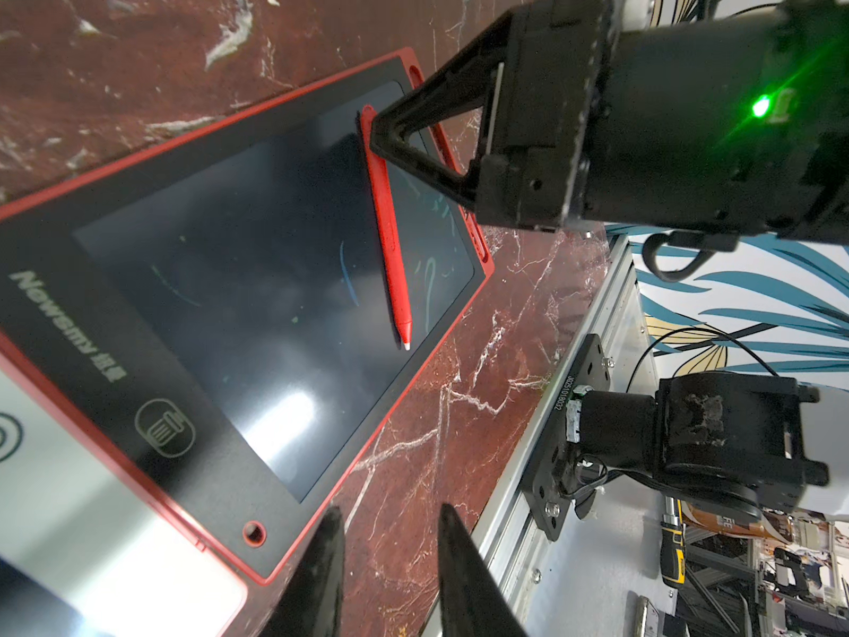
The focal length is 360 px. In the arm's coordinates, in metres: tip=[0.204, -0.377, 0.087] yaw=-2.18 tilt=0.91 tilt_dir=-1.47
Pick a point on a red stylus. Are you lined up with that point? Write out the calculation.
Red stylus: at (378, 166)
Spot straight below the gripper: (273, 462)
Error right in the image ≈ 0.051 m
Error up in the image ≈ 0.130 m
Image right, in the arm's axes = (cos(yaw), sin(yaw)) = (cos(-2.18), sin(-2.18)) = (-0.572, -0.820)
Image up, in the arm's axes = (-sin(yaw), cos(yaw)) = (0.820, -0.572)
Move = error right · image right + error up · image up = 0.051 · (-0.572, -0.820) + 0.130 · (0.820, -0.572) = (0.077, -0.116) m
Goal = tip + move = (0.204, -0.377) + (0.077, -0.116) = (0.281, -0.493) m
Distance to move = √(0.077² + (-0.116)²) = 0.139 m
Lined up (within 0.02 m)? 0.139 ≥ 0.02, so no
